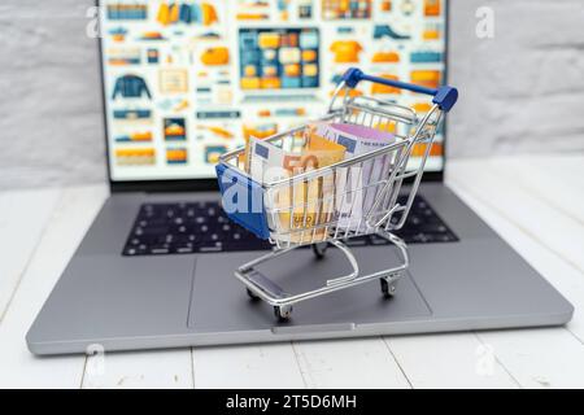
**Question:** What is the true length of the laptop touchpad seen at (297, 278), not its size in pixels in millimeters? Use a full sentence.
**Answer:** The overall length of the laptop touchpad seen at (297, 278) works out to 161 mm.

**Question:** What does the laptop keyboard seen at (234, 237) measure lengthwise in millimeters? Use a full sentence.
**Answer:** The object referred to as the laptop keyboard seen at (234, 237) is roughly 272 mm long.

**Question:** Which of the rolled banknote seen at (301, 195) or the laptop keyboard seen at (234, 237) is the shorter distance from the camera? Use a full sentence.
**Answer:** Of the rolled banknote seen at (301, 195) and the laptop keyboard seen at (234, 237), the lower depth value goes to the rolled banknote.

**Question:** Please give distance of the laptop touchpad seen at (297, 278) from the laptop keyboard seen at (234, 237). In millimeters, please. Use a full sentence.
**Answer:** The distance from the laptop touchpad seen at (297, 278) to the laptop keyboard seen at (234, 237) is 110 mm.

